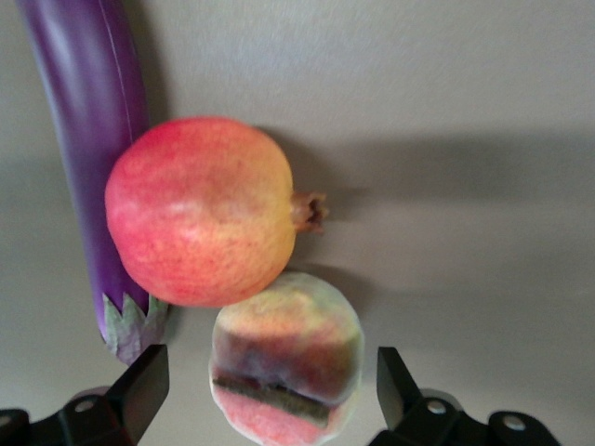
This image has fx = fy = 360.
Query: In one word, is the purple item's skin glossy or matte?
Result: Glossy
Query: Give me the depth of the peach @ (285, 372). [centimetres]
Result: around 14.6 centimeters
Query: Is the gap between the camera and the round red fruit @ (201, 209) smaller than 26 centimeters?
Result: yes
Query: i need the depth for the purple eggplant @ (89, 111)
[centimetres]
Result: around 15.8 centimeters
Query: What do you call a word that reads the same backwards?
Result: A palindrome
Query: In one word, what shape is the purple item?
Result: Elongated
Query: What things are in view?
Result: An eggplant, a pomegranate, a peach-like fruit with a dark strip across it, and black gripper fingers.
